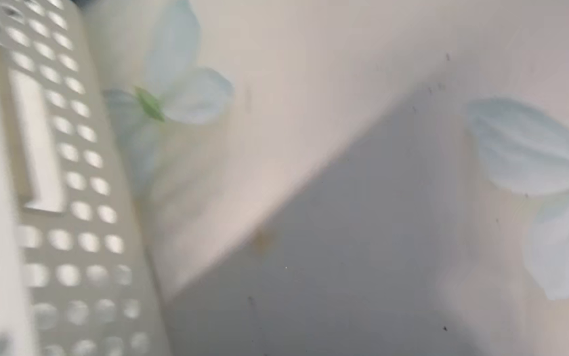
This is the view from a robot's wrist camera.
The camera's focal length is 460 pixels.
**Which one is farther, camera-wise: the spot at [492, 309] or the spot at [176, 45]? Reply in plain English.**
It's the spot at [176, 45].

